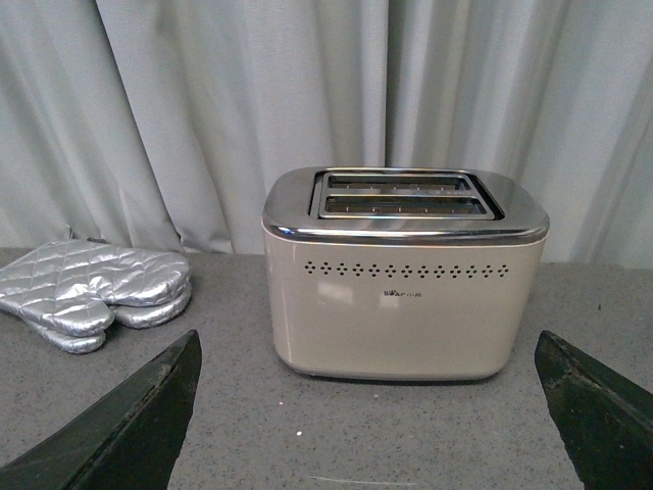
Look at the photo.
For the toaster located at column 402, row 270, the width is 9.2 inches.
